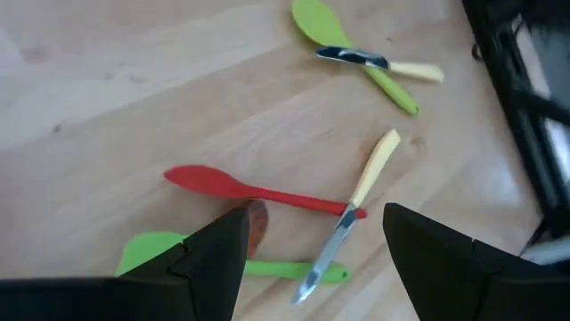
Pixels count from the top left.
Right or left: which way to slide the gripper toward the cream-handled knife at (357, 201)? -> right
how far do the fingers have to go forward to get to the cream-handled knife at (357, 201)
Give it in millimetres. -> ~160 millimeters
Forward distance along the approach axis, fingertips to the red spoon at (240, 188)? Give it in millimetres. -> ~122 millimeters
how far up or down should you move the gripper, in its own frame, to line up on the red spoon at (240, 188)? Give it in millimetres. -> 46 millimeters down
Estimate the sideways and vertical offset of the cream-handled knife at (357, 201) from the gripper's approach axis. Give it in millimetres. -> 59 millimeters right, 77 millimeters down
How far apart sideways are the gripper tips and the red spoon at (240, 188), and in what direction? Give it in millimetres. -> 49 millimeters left
